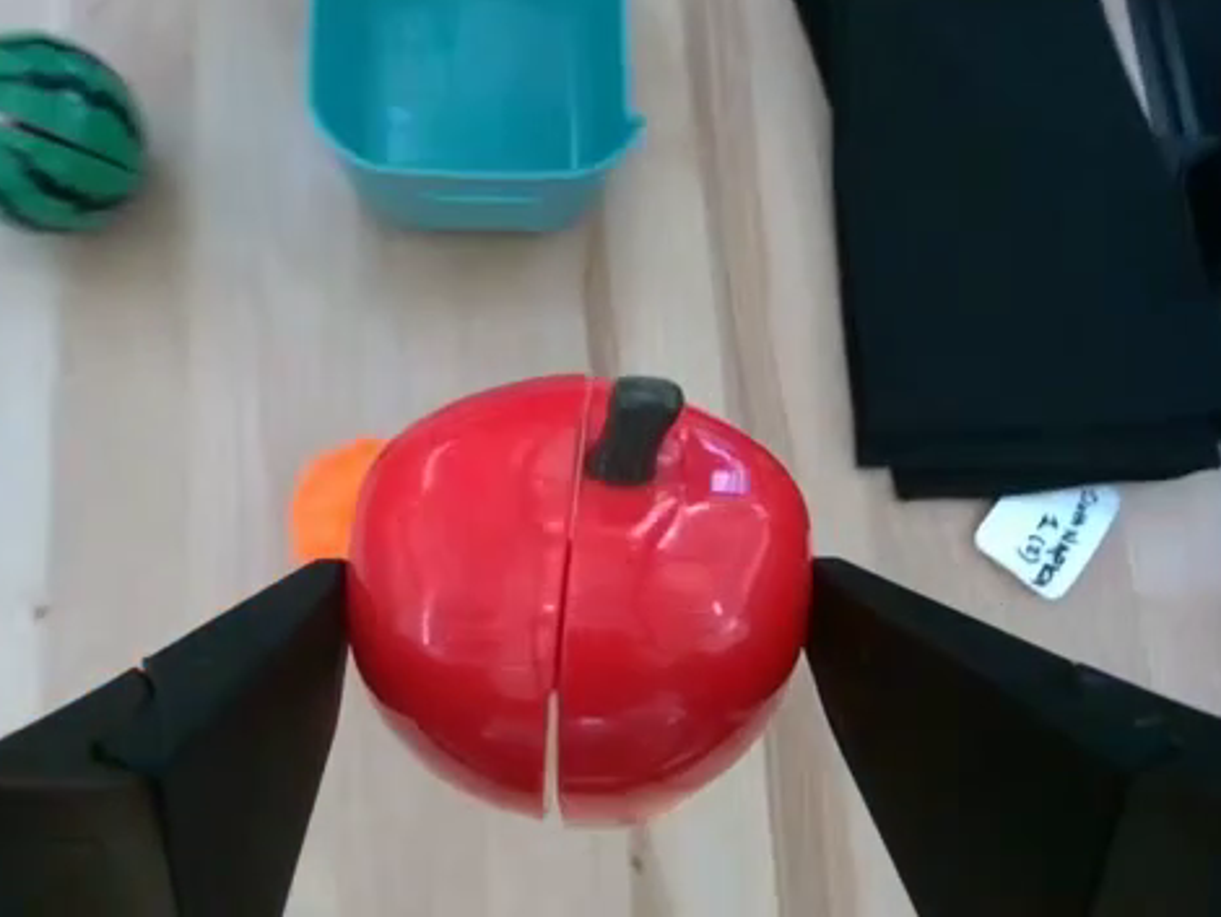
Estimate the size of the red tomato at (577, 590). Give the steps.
Actual size ≈ 5.4 cm
Opposite edges: (372, 693), (793, 483)
Apparent size = √((793 − 372)² + (693 − 483)²) = 470 px
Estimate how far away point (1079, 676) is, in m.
0.072
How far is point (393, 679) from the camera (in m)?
0.091
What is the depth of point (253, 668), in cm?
7.5
